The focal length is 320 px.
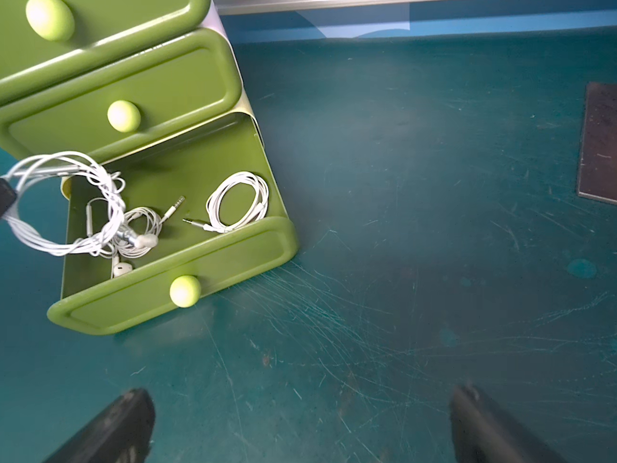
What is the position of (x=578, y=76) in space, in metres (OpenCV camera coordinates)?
(0.301, -0.161, 0.372)

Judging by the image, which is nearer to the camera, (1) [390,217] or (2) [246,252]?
(2) [246,252]

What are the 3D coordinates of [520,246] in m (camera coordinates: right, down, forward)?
(0.180, 0.012, 0.283)

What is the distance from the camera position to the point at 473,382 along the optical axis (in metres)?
0.23

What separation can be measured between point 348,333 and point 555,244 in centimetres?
18.7

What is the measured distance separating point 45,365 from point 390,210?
13.75 inches

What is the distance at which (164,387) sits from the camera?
0.26m

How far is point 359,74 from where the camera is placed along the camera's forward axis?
1.408 ft

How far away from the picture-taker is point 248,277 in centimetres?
28.4

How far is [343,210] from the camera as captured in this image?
325mm

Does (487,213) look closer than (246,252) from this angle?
No

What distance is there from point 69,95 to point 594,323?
0.42 meters

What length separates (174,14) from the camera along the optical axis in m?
0.22

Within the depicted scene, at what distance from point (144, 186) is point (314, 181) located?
198 millimetres

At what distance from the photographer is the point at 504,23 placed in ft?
1.39

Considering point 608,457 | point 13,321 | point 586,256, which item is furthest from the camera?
point 13,321

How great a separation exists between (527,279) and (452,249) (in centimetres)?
5.8

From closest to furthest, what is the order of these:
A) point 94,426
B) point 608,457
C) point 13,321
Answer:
point 94,426 < point 608,457 < point 13,321

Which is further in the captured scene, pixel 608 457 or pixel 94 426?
pixel 608 457

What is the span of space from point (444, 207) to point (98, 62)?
0.31 m

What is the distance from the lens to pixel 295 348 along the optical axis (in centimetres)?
26.2

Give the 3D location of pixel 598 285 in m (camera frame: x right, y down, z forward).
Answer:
(0.223, 0.039, 0.259)

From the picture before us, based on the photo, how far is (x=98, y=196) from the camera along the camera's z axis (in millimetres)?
327
